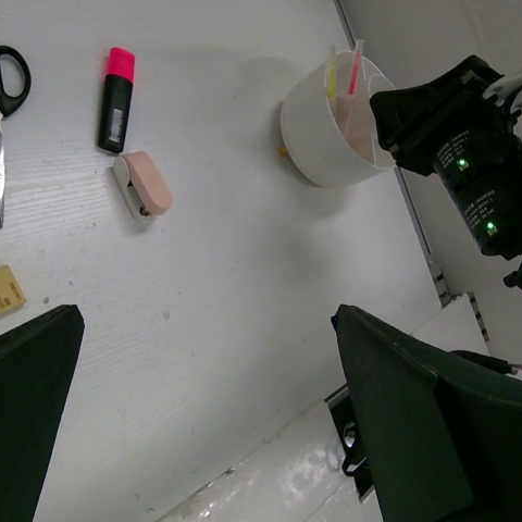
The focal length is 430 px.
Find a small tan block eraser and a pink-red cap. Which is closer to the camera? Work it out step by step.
Small tan block eraser: pixel (0, 287), depth ≈ 31.6 cm
Pink-red cap: pixel (121, 60), depth ≈ 40.9 cm
Comparison: 31.6 < 40.9
Answer: small tan block eraser
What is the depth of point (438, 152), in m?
0.356
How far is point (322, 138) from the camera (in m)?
0.474
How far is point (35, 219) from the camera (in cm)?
35.1
